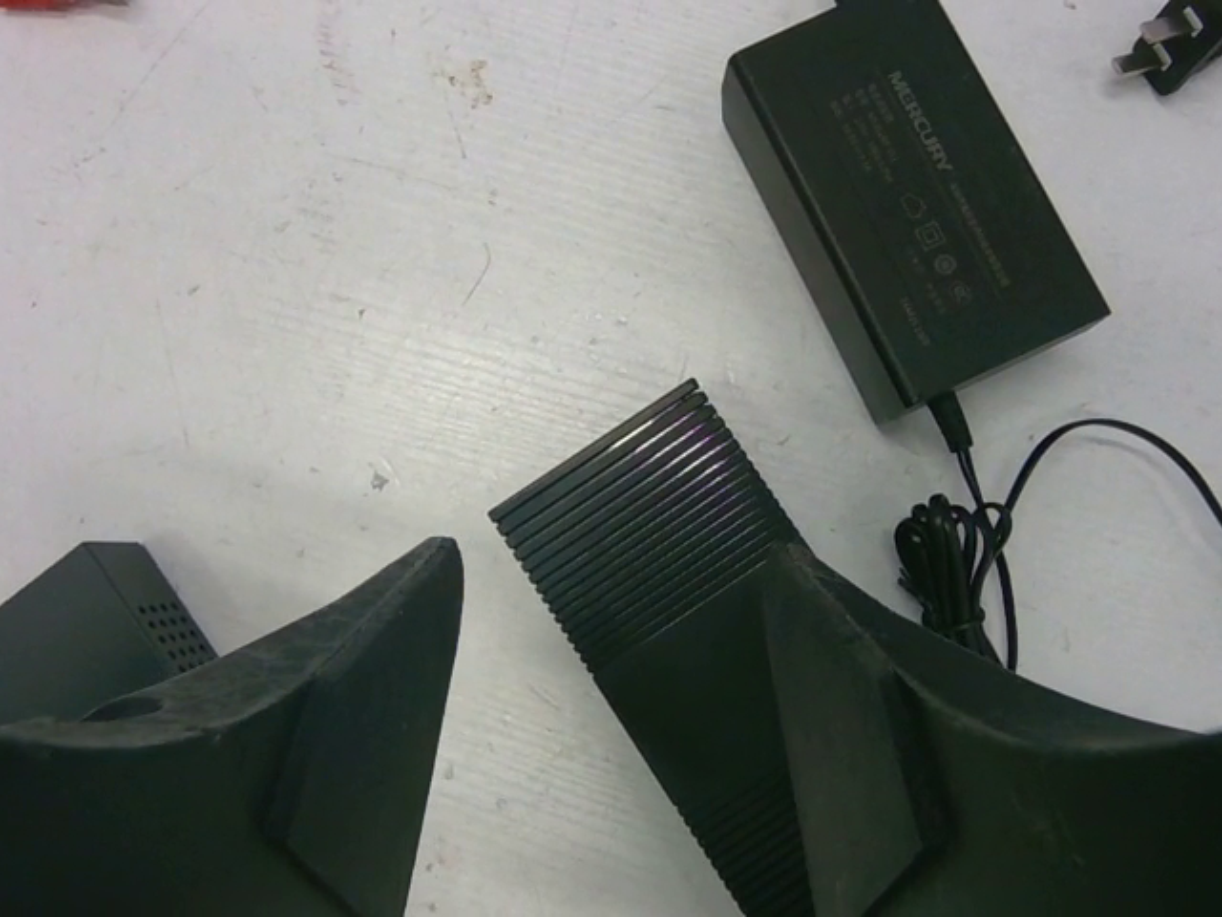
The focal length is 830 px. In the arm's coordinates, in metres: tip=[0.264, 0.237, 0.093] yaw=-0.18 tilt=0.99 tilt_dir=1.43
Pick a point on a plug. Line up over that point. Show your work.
Plug: at (1154, 62)
Spot straight below the gripper: (630, 557)
Gap right in the picture ≈ 0.151 m
Gap up in the picture ≈ 0.143 m
Picture right, in the arm's axes = (cos(yaw), sin(yaw)) = (cos(-0.18), sin(-0.18)) = (0.984, -0.179)
Picture up, in the arm's axes = (-sin(yaw), cos(yaw)) = (0.179, 0.984)
Move = gap right × picture right + gap up × picture up = 0.151 × (0.984, -0.179) + 0.143 × (0.179, 0.984) = (0.174, 0.114) m
Goal = tip + move = (0.264, 0.237) + (0.174, 0.114) = (0.438, 0.351) m
Length of the move = √(0.174² + 0.114²) = 0.208 m
Lined up before moving (within 0.02 m)? 0.208 ≥ 0.02, so no
